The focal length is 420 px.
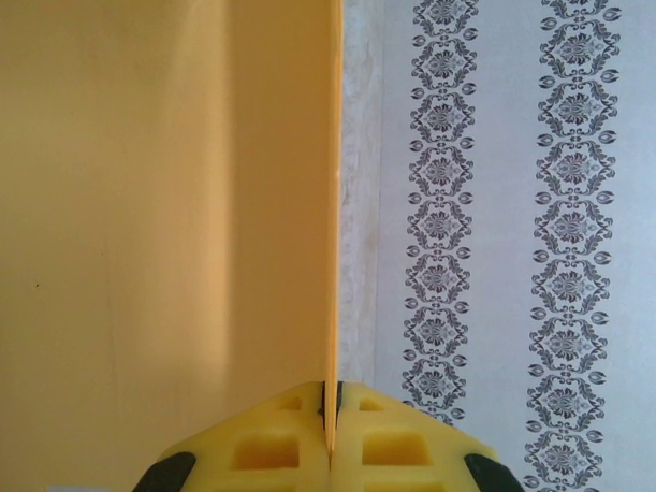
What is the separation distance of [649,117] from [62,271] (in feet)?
1.615

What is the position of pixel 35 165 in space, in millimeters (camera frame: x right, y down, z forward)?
(-75, -21, 108)

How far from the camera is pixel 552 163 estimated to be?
0.430 meters

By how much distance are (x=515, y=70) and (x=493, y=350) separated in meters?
0.298

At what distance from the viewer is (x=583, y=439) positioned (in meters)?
0.422

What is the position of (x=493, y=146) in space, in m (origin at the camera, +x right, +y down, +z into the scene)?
(0.177, -0.106, 0.450)

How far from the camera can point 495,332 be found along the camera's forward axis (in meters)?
0.452

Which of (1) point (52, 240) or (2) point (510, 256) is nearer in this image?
(1) point (52, 240)

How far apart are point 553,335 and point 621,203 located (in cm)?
14.6

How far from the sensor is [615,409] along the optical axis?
0.412 metres

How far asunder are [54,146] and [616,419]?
0.507m

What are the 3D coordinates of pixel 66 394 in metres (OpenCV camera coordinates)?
(-0.072, 0.041, 0.115)

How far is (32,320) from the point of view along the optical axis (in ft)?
0.374

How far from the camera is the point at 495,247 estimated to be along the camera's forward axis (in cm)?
45.1

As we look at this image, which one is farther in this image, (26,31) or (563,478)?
(563,478)

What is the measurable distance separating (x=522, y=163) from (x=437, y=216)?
10.2 cm

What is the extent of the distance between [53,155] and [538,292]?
1.455ft

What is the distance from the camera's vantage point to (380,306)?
496 millimetres

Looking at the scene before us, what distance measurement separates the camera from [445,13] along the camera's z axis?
0.466 meters

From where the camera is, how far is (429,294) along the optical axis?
1.561 feet
